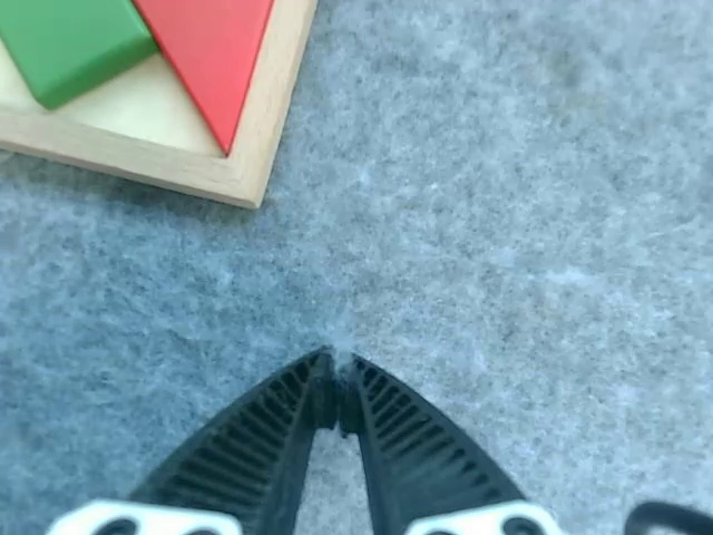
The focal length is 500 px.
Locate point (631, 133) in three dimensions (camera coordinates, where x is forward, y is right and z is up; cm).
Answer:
(14.7, 7.6, 3.9)

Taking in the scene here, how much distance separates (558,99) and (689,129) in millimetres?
39

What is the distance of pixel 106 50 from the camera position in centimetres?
13.3

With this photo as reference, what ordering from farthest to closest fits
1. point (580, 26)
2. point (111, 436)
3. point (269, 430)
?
point (580, 26) → point (111, 436) → point (269, 430)

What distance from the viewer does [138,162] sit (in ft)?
0.428

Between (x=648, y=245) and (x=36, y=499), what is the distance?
17.7cm

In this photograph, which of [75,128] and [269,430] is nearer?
[269,430]

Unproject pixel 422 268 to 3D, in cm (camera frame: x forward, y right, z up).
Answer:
(13.9, 1.5, 0.0)

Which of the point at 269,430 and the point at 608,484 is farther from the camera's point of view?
the point at 608,484

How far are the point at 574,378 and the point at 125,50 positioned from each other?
0.490 ft

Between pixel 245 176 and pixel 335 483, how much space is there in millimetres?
83

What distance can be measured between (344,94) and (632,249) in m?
0.093

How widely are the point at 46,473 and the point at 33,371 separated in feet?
0.085

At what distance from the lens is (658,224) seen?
143 millimetres

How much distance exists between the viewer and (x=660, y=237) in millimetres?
143

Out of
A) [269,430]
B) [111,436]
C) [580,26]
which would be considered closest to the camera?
[269,430]

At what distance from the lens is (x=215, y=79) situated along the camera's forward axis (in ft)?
0.440

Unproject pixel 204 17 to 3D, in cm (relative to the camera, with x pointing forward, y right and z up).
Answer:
(13.6, -4.4, 6.8)

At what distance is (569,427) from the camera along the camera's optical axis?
0.444ft

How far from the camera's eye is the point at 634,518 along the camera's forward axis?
0.432 ft

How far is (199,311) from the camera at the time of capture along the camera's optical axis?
0.135m

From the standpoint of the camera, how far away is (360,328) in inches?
5.38
